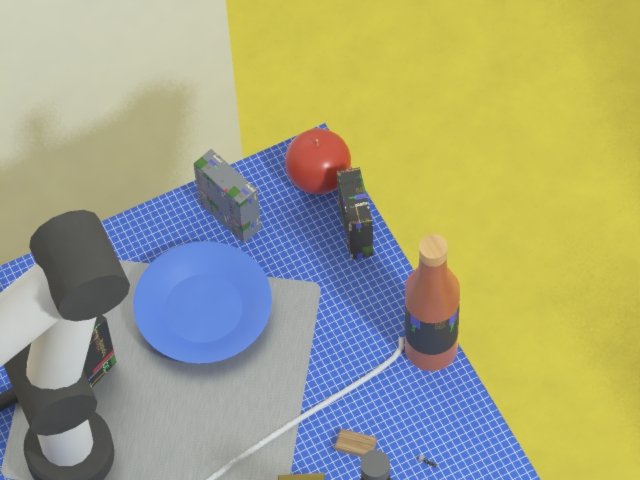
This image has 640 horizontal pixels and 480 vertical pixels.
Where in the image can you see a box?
[227,195]

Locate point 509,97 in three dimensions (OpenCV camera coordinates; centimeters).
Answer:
(28.5, -21.4, 361.6)

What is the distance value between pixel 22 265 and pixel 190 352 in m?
0.237

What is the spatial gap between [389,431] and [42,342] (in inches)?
17.87

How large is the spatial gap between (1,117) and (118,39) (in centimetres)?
18.5

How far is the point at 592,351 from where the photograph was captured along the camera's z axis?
3397 millimetres

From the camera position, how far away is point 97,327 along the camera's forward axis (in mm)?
2631

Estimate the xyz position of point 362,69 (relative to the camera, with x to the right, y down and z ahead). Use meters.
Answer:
(0.065, -0.259, 3.650)

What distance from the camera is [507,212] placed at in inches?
138.42

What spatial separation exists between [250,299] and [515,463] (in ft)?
1.181

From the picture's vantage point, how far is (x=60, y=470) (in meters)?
2.625

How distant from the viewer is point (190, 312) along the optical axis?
275.3 cm

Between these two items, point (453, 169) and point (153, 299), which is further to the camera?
point (453, 169)

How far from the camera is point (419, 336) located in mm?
2647

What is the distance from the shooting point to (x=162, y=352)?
2710mm

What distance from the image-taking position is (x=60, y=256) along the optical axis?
231.5cm

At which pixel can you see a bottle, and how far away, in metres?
(432, 308), 2.588 metres

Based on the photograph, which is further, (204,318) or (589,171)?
(589,171)

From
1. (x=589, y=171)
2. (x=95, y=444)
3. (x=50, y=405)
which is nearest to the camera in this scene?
(x=50, y=405)
